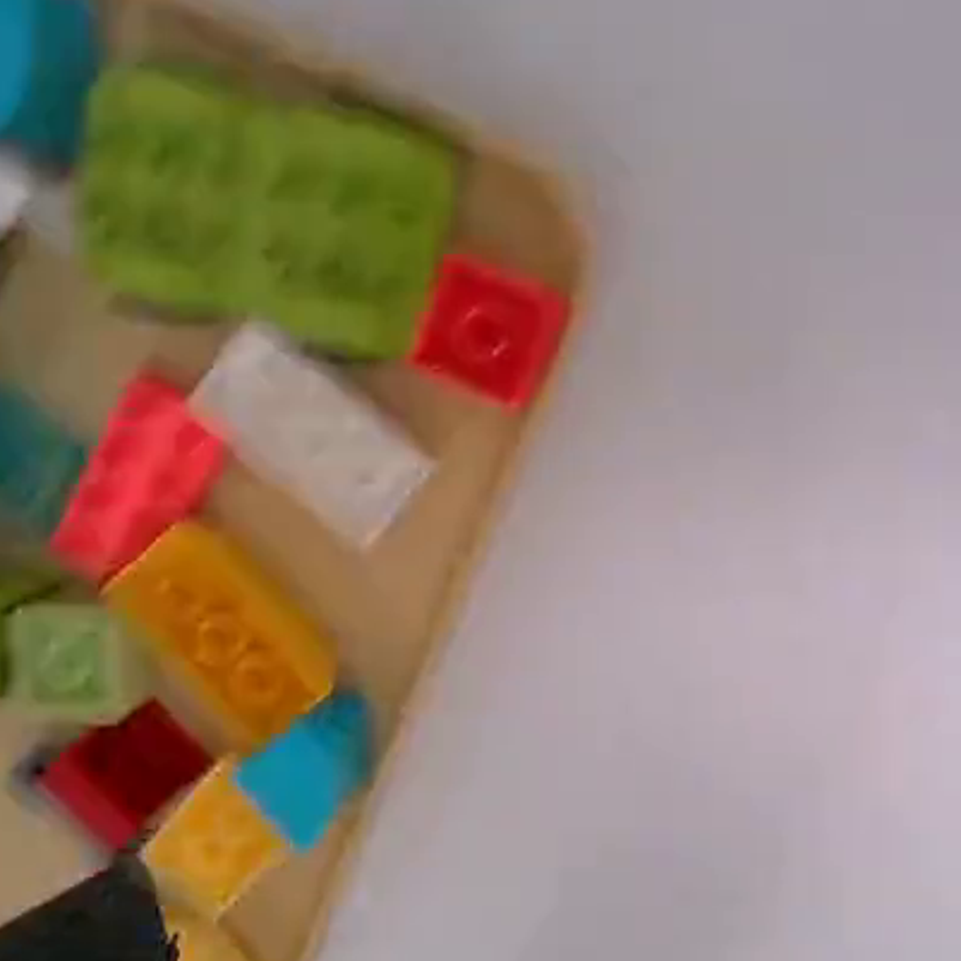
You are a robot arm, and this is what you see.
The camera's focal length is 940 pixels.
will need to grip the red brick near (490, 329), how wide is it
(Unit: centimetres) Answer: 3.4 centimetres
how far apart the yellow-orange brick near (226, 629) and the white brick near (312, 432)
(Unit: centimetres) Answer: 6.3 centimetres
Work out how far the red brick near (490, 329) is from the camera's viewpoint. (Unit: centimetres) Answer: 24.3 centimetres
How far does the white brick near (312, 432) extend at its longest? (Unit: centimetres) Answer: 6.6 centimetres
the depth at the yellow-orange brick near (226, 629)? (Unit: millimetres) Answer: 270 millimetres
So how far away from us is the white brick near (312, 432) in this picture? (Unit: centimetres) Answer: 26.2 centimetres
